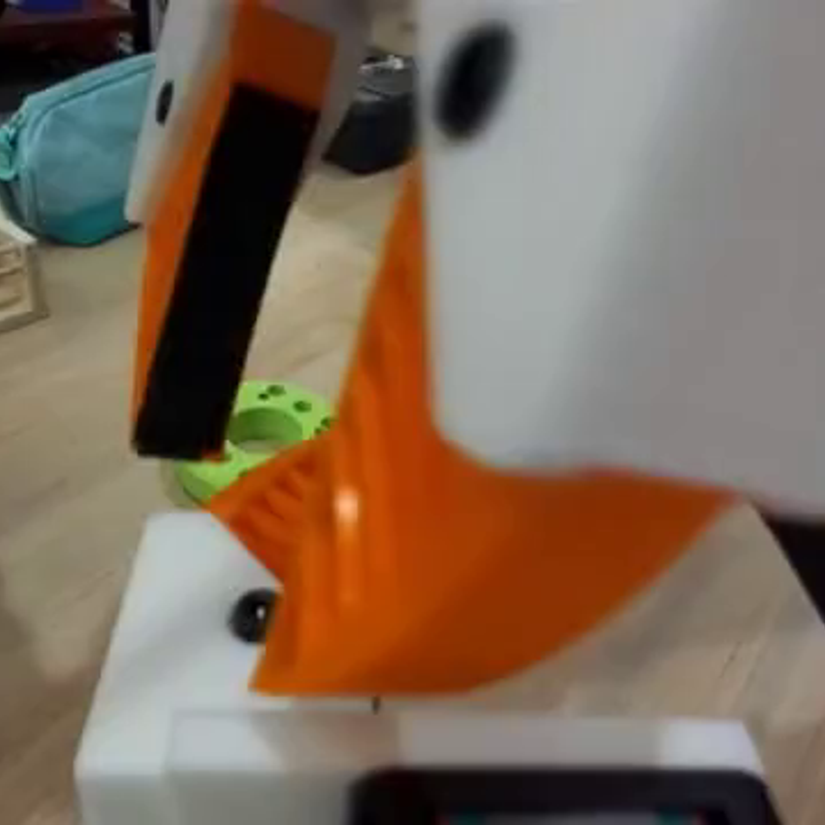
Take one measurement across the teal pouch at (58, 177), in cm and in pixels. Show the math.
Actual size ≈ 11.2 cm
Opposite edges: (48, 240), (76, 77)
Apparent size = √((76 − 48)² + (240 − 77)²) = 165 px
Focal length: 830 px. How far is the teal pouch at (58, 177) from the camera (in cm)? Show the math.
Distance from the camera = focal length × actual size ÷ apparent size = 830 × 11.2 ÷ 165 = 56.3 cm
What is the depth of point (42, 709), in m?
0.307
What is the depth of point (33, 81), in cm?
155.8
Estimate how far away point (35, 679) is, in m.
0.317
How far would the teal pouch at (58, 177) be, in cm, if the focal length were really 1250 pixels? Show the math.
Distance from the camera = focal length × actual size ÷ apparent size = 1250 × 11.2 ÷ 165 = 84.8 cm
